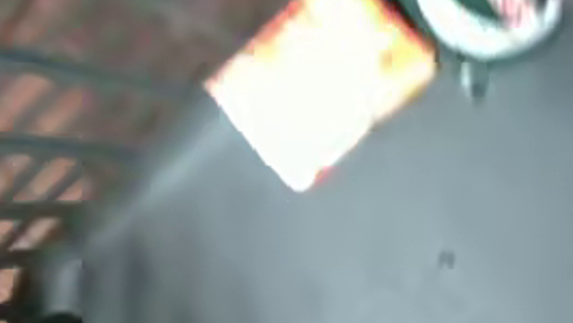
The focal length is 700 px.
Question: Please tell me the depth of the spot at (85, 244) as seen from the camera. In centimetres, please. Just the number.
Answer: 32.4

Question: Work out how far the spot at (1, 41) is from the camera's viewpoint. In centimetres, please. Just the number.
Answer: 19.3

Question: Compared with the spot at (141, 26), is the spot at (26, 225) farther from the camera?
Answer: yes

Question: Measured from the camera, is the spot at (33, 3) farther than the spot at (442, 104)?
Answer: no

